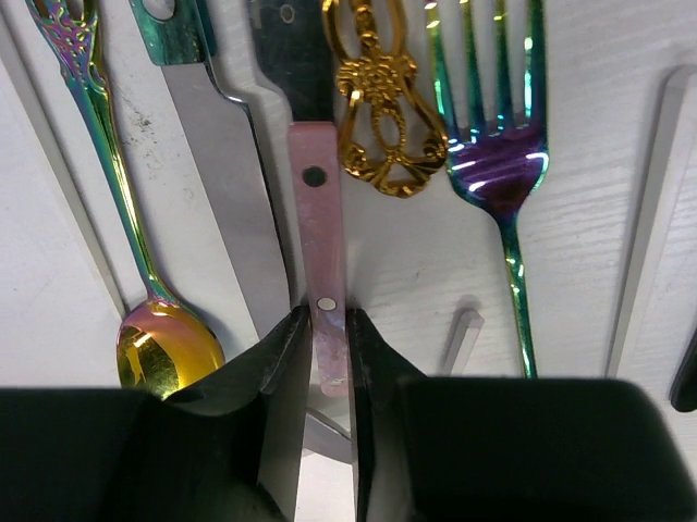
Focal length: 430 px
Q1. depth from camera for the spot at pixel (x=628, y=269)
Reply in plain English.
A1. The scene depth at the spot at pixel (x=628, y=269) is 12.5 centimetres.

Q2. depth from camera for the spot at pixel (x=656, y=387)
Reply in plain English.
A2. The scene depth at the spot at pixel (x=656, y=387) is 16.6 centimetres.

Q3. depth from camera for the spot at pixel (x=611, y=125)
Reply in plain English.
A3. The scene depth at the spot at pixel (x=611, y=125) is 9.5 centimetres.

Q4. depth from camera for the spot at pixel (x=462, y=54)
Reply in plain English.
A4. The scene depth at the spot at pixel (x=462, y=54) is 8.6 centimetres.

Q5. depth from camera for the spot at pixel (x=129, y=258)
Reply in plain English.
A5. The scene depth at the spot at pixel (x=129, y=258) is 13.7 centimetres.

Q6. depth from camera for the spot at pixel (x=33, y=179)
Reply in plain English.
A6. The scene depth at the spot at pixel (x=33, y=179) is 11.7 centimetres.

